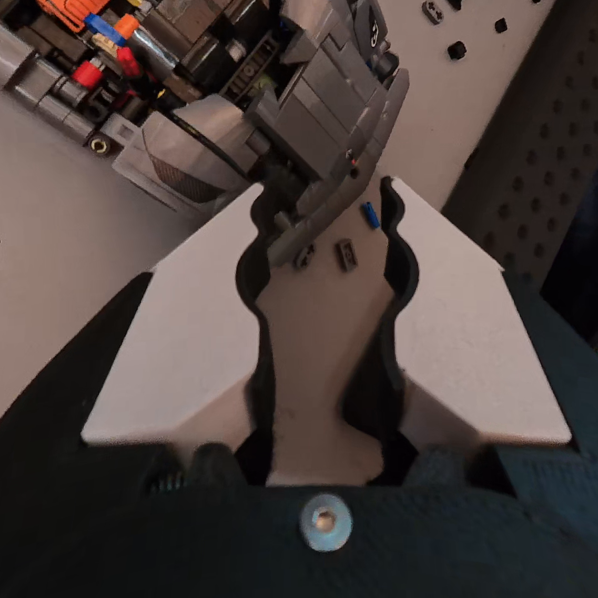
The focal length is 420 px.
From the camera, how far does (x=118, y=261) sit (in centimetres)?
18.9

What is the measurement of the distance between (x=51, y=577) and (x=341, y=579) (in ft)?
0.100

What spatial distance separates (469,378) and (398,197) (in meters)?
0.060

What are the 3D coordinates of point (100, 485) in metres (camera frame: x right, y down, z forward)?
(-0.026, 0.023, 0.063)

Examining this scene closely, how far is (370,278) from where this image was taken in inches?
9.66

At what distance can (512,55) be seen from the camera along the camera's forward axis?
10.03 inches

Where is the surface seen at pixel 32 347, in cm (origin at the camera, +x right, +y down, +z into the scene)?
(-10.5, 1.6, 18.4)

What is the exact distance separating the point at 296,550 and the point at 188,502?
0.55 inches

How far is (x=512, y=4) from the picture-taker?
246 millimetres

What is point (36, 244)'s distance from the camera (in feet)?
0.575

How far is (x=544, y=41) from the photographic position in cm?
25.3

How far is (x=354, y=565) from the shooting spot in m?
0.051

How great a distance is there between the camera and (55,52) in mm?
144

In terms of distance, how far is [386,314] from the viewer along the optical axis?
254 millimetres

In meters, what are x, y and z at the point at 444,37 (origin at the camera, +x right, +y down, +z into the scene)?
(0.091, -0.162, 0.231)
